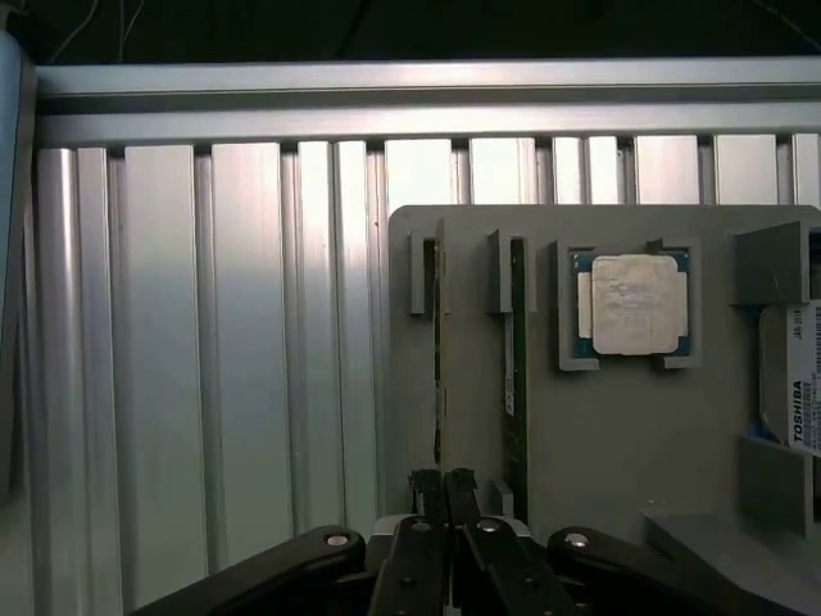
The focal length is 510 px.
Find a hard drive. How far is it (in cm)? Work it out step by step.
Position in the image: (798, 390)
Endpoints: (789, 306), (789, 447)
Span in the image = 447 - 306 = 141 px
Actual span ~ 5.9 cm
Depth = focal length * actual span / span in the image = 510 * 5.9 / 141 = 21.3 cm
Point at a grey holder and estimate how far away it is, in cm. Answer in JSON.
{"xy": [617, 438], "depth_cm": 23.1}
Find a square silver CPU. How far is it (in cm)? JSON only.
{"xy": [633, 304], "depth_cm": 21.8}
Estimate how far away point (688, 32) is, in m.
1.11
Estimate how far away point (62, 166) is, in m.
0.23
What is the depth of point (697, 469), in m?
0.23
